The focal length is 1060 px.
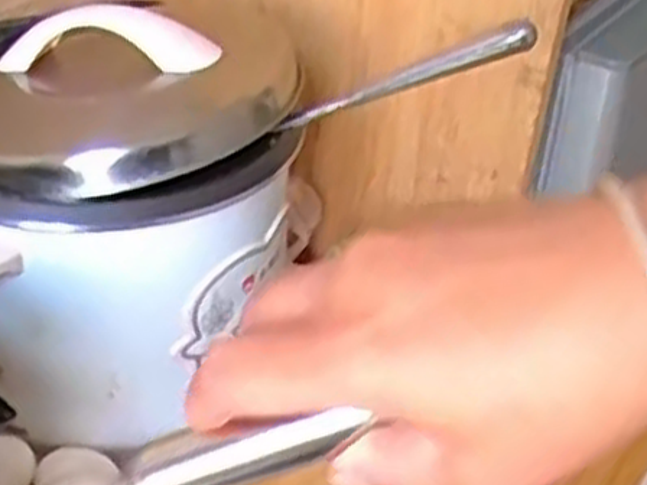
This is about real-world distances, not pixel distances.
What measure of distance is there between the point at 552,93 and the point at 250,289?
277 mm

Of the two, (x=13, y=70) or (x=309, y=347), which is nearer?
(x=309, y=347)

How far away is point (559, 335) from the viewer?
0.228m

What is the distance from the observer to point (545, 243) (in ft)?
0.783

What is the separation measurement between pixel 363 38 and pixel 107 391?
0.337 meters

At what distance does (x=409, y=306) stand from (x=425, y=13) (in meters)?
0.580

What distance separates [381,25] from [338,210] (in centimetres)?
16.7

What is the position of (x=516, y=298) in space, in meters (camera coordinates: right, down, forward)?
(0.042, 0.012, 0.230)

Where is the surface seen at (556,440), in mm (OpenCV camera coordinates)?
(52, 44, 233)

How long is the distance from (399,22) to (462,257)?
1.906 feet

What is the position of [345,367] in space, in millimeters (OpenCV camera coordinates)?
(5, 28, 238)

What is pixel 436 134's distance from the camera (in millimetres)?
818

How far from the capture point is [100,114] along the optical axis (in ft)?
2.272

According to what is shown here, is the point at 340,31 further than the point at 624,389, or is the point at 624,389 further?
the point at 340,31

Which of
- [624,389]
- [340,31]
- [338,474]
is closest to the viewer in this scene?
[624,389]

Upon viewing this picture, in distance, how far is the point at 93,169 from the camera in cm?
65.4

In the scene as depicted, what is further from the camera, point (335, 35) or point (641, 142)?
point (641, 142)

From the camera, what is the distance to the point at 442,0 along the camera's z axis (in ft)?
2.539

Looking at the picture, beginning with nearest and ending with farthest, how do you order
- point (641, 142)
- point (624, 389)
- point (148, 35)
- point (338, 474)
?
1. point (624, 389)
2. point (338, 474)
3. point (148, 35)
4. point (641, 142)

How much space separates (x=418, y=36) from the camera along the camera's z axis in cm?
79.4

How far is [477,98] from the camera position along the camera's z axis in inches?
30.71

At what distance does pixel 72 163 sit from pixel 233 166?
0.326 feet

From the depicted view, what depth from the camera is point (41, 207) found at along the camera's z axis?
0.612 metres
